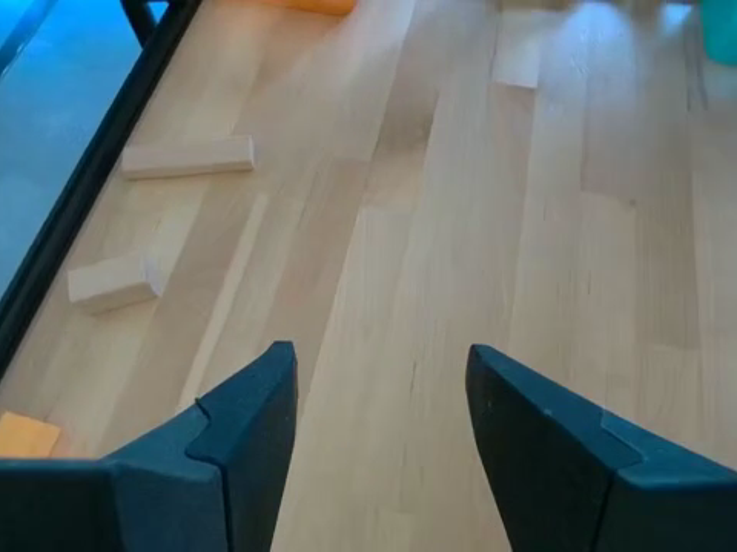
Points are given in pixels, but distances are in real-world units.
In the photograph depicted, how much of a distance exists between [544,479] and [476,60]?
535 millimetres

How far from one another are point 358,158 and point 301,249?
0.362 feet

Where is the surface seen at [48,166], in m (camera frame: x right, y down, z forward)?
(-1.030, -0.353, 1.531)

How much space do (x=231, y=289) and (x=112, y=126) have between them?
0.716 ft

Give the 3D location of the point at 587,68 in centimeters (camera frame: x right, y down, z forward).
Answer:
(22.6, -21.6, 52.8)

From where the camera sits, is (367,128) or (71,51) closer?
(367,128)

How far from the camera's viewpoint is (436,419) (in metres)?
0.37

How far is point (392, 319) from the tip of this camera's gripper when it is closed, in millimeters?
292

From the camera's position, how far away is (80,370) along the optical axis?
38.1cm

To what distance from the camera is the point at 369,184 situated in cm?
46.2

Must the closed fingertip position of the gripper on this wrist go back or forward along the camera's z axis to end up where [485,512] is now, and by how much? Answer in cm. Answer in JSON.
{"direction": "forward", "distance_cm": 22.8}

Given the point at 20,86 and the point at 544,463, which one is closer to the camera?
the point at 544,463

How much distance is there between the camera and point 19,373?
0.38 metres

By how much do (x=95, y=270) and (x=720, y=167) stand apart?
55.4cm

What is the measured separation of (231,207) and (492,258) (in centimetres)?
23.6

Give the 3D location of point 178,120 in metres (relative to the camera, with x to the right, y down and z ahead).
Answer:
(-0.194, -0.159, 0.497)

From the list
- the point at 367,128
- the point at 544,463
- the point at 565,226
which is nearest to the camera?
the point at 544,463

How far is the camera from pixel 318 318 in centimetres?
40.2

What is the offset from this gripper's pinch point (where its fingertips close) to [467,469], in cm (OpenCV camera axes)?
(6.5, 11.6, 24.0)

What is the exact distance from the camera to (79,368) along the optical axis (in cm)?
38.1

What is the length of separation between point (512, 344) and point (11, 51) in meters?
2.21

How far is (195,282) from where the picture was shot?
41.6cm

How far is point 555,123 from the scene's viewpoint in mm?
494

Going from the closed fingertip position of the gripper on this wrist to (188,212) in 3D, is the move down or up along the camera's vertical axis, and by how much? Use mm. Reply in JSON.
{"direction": "up", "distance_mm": 79}

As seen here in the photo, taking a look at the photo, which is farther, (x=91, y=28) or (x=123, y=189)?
(x=91, y=28)

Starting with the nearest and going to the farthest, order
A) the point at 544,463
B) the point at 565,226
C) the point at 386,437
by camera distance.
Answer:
the point at 544,463
the point at 386,437
the point at 565,226

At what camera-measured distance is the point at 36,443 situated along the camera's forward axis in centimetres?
34.1
